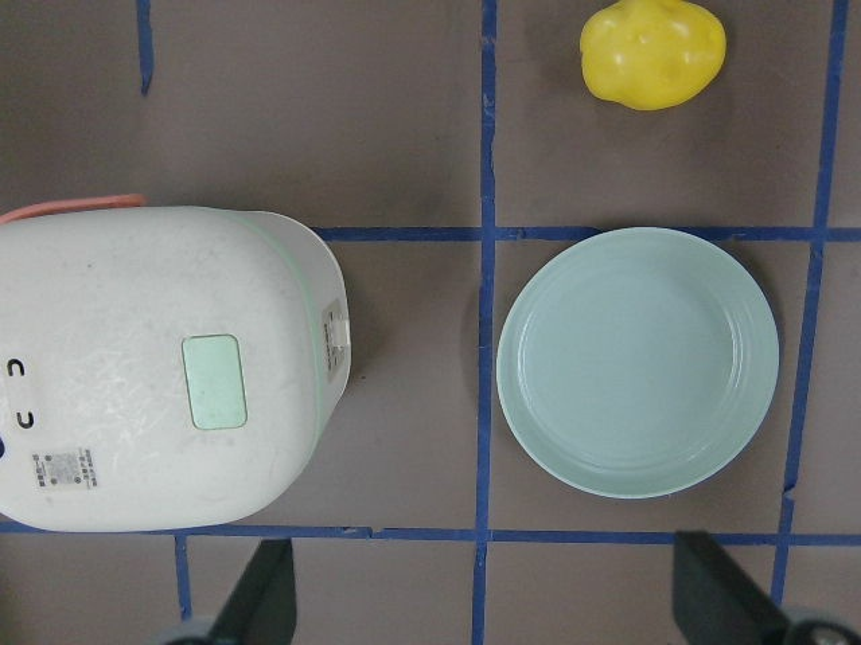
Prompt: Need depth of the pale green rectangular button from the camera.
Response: 291 millimetres

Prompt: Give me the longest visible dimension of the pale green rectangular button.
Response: 45 millimetres

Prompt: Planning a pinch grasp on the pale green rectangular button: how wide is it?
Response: 26 millimetres

